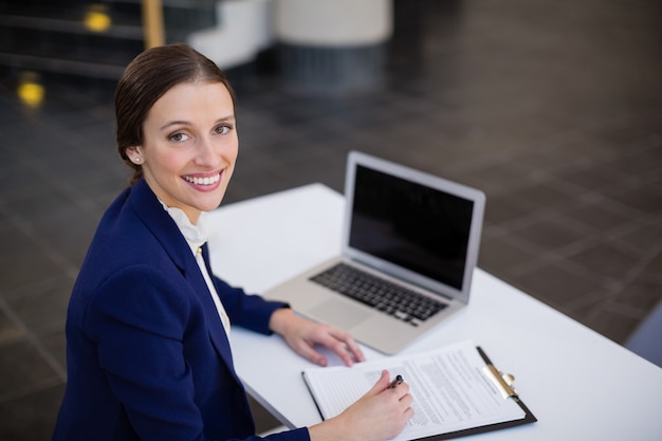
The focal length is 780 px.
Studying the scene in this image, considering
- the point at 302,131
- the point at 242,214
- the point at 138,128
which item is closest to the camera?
the point at 138,128

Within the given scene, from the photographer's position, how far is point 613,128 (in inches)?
220

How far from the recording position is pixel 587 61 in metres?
7.16

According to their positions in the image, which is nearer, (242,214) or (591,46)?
(242,214)

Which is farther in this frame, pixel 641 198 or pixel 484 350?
pixel 641 198

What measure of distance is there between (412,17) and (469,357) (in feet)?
24.8

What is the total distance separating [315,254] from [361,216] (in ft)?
0.65

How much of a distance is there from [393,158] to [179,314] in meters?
3.81

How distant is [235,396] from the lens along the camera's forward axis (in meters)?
1.54

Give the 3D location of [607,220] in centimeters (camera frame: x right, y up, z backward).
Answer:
(150, 0, -424)

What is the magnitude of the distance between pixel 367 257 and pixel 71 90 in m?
4.82

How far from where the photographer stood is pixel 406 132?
216 inches

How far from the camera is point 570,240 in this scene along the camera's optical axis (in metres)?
4.05

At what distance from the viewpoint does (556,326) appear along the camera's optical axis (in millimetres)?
1827

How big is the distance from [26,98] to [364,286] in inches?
188

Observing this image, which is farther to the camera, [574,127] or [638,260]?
[574,127]

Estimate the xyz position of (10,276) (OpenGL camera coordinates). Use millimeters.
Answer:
(-1506, -263, -3660)

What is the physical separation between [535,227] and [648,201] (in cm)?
80

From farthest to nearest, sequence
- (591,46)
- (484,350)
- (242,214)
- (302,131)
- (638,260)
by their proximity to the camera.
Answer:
(591,46)
(302,131)
(638,260)
(242,214)
(484,350)

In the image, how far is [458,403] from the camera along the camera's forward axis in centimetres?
154

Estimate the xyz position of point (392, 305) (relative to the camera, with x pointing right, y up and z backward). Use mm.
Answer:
(150, -206, -1895)

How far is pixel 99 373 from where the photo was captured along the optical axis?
1381 mm

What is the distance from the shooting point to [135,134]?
1.38 meters
